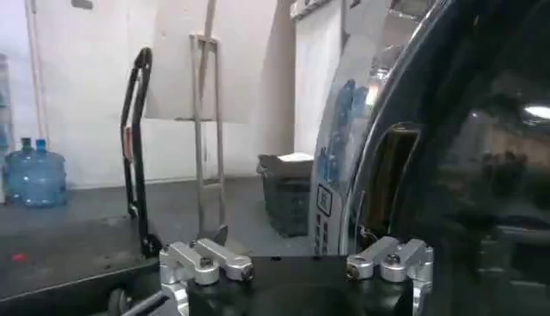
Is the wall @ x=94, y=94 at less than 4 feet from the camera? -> nope
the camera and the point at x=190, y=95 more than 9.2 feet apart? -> nope
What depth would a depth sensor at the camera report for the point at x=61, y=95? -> 8.2 feet
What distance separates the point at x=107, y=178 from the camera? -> 9.0 feet
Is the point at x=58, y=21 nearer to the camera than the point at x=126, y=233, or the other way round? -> the point at x=126, y=233
